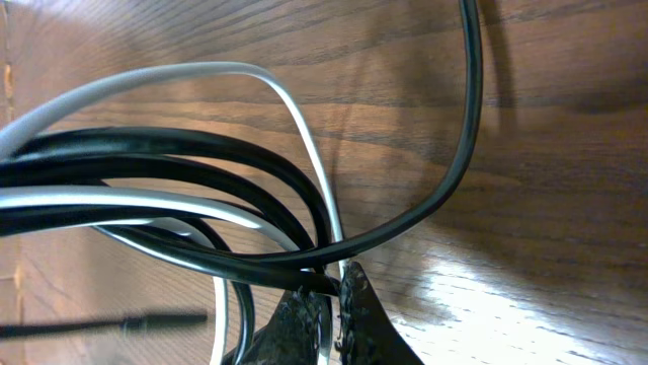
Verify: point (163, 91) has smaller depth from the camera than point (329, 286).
no

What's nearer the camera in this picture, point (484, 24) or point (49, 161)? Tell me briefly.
Point (49, 161).

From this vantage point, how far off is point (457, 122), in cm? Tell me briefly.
Roughly 10.7 centimetres.

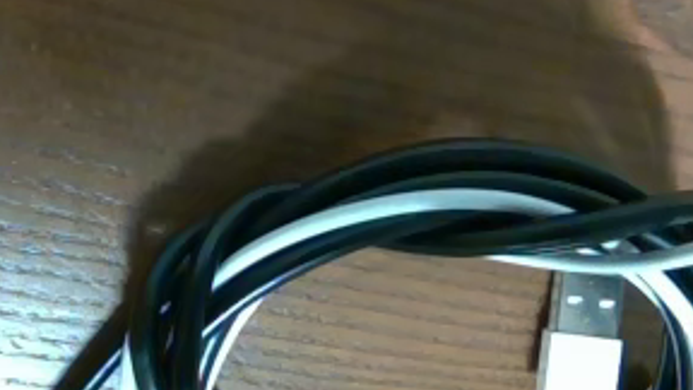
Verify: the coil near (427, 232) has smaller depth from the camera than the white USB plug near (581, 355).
yes

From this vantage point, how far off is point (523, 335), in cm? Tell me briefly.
Roughly 16.3 centimetres.

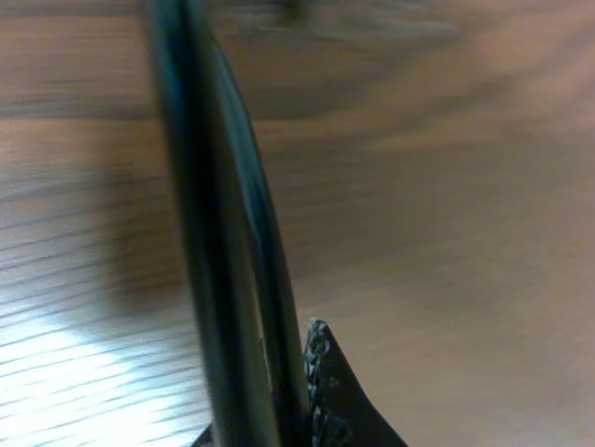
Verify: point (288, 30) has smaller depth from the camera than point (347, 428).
no

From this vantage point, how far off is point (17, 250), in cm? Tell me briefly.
Roughly 10.8 centimetres.

